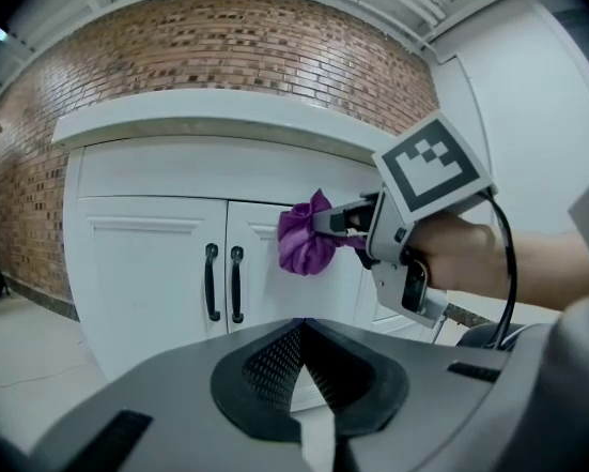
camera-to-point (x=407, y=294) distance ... 5 inches
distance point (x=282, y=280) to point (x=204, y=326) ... 6 inches
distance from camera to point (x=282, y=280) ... 10 inches
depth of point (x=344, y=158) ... 10 inches
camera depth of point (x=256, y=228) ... 9 inches
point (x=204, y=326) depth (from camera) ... 9 inches
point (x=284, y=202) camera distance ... 9 inches
